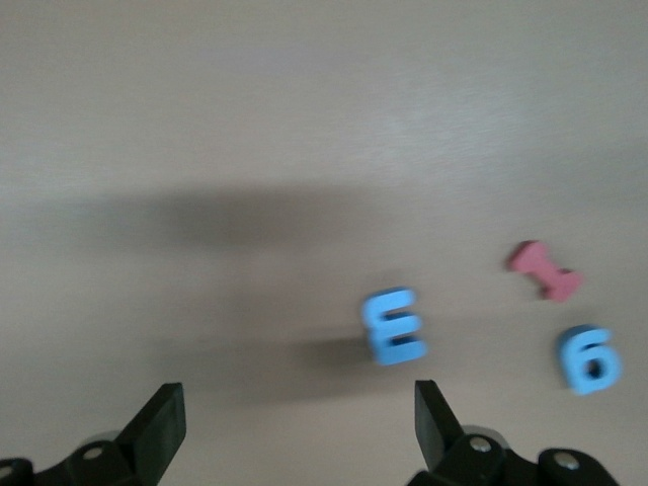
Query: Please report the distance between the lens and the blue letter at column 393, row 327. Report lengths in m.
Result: around 0.195 m
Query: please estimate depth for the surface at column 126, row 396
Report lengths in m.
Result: around 0.209 m
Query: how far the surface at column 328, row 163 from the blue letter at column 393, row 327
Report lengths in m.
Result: around 0.087 m
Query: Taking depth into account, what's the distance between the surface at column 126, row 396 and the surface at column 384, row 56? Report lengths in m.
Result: around 0.218 m
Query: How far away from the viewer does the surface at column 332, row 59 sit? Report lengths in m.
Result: around 0.182 m
